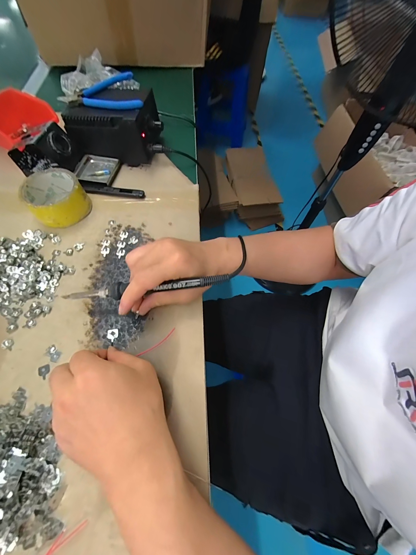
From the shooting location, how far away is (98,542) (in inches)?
7.99

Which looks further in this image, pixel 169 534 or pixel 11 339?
pixel 11 339

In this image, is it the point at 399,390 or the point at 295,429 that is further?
the point at 295,429

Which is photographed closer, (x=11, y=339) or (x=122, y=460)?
(x=122, y=460)

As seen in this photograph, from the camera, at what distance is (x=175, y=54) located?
74.0 cm

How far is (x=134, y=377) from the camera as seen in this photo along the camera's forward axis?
20.4cm

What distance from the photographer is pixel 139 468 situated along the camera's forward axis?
171mm

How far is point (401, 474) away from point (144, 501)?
243mm

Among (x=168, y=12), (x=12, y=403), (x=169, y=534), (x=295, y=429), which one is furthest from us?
(x=168, y=12)

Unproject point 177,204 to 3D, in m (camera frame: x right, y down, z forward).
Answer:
(-0.056, -0.131, 0.396)

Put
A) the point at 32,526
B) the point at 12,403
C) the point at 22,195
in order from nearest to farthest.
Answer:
1. the point at 32,526
2. the point at 12,403
3. the point at 22,195

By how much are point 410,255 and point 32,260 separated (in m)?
0.484

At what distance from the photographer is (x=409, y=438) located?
22.1 cm

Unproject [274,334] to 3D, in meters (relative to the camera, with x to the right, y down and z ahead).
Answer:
(0.136, 0.116, 0.450)

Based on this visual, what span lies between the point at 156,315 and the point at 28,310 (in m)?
0.173

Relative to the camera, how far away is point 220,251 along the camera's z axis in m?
0.306

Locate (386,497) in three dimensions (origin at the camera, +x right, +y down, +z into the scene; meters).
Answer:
(0.174, 0.215, 0.216)

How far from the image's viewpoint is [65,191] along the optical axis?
0.398m

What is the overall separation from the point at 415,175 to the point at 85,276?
1.557 m

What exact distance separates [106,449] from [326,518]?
0.397 metres

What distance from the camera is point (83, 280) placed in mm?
324

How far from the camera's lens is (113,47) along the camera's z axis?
0.603m

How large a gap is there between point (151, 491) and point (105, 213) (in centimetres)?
37.5
